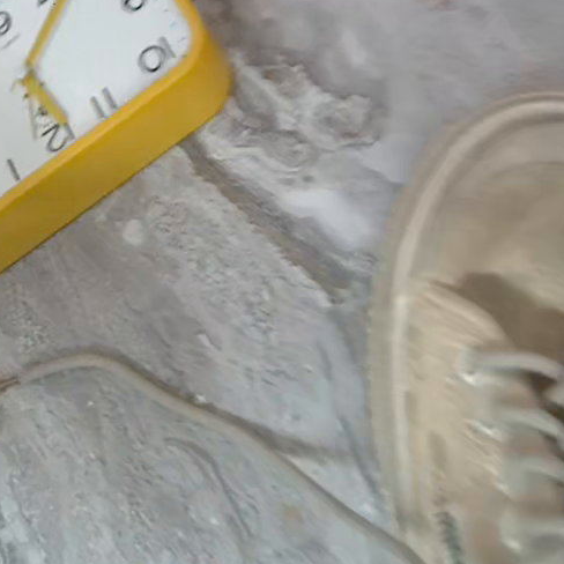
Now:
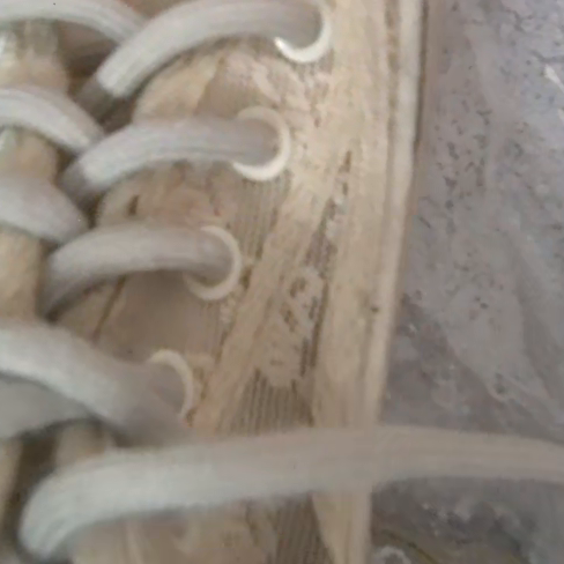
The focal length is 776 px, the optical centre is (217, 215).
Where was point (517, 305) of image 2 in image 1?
out of view
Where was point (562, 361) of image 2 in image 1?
out of view
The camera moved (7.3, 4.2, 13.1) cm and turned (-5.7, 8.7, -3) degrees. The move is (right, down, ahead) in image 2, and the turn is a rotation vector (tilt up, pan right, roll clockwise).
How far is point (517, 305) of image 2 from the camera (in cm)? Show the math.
Match in image 1: out of view, so can't triangulate
Depth by eye: about 14.3 cm
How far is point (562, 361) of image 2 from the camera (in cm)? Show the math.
Match in image 1: out of view, so can't triangulate
Depth by eye: about 14.1 cm
